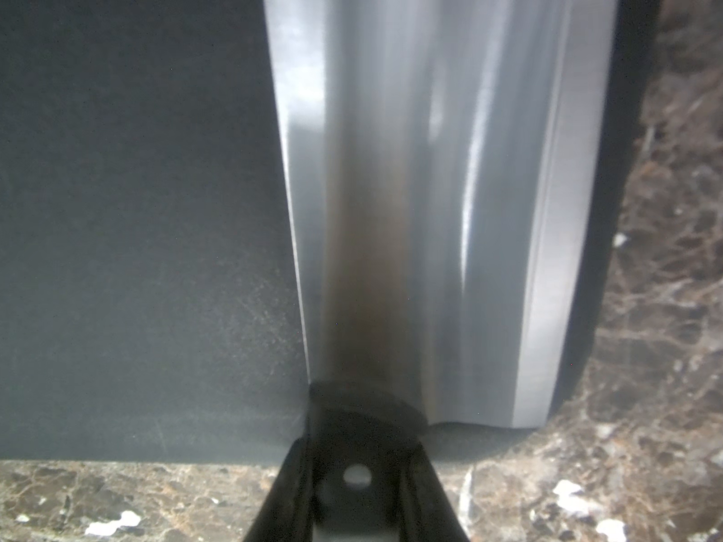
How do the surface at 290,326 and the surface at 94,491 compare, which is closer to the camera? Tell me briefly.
Looks like the surface at 290,326.
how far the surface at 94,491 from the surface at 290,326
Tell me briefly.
Approximately 0.107 m.
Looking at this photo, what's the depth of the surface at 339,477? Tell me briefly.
Looks like 0.076 m.
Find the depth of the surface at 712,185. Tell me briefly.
Its depth is about 0.076 m.
